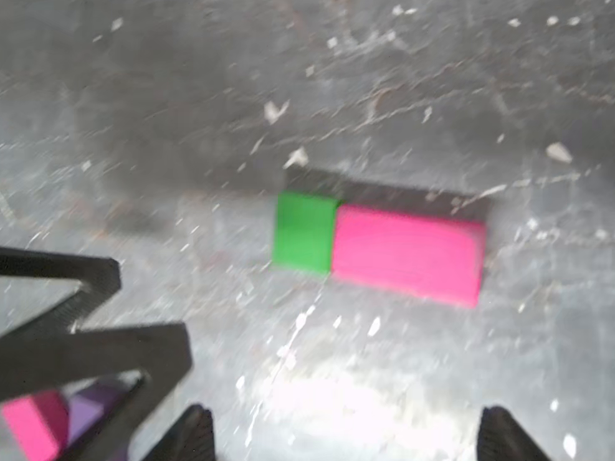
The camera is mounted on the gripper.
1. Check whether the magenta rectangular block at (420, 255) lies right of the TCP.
Yes
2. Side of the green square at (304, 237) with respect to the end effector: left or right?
My answer: left.
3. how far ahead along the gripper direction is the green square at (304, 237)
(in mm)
About 90 mm, forward only.
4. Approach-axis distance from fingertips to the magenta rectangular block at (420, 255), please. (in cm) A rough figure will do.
7 cm forward.
